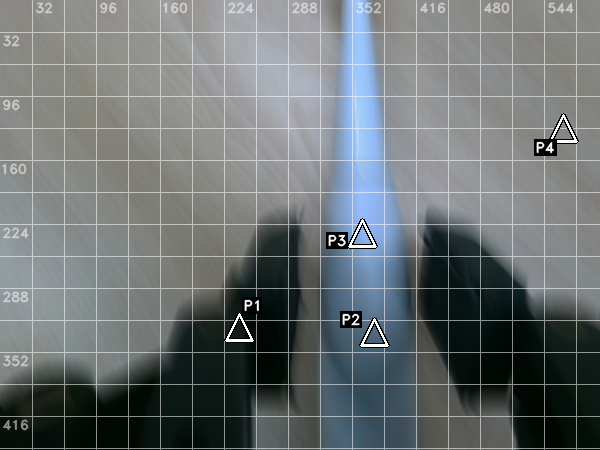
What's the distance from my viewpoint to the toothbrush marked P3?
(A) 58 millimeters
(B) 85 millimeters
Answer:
B
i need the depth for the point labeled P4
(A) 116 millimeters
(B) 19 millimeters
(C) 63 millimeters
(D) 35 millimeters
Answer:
A
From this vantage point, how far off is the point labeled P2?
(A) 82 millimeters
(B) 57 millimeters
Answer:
A
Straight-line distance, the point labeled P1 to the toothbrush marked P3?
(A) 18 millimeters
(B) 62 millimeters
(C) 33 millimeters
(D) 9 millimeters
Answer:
C
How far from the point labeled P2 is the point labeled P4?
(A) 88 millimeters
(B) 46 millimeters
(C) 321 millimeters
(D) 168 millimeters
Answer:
A
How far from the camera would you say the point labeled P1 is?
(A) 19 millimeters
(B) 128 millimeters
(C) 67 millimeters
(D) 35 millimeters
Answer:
C
